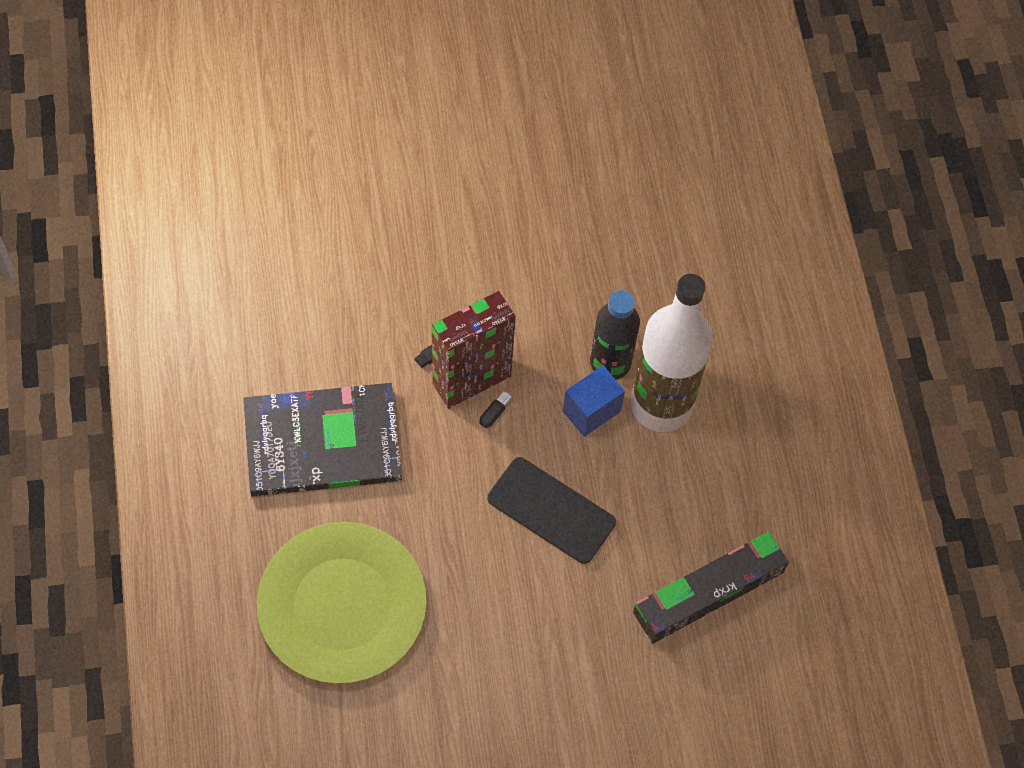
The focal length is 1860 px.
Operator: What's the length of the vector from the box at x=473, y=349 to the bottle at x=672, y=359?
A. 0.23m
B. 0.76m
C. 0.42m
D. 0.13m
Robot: A
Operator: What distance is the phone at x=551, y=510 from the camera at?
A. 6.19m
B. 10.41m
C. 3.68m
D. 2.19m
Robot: D
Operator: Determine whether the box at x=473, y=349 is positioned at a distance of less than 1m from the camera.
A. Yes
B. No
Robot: B
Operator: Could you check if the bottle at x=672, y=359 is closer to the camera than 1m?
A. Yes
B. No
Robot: B
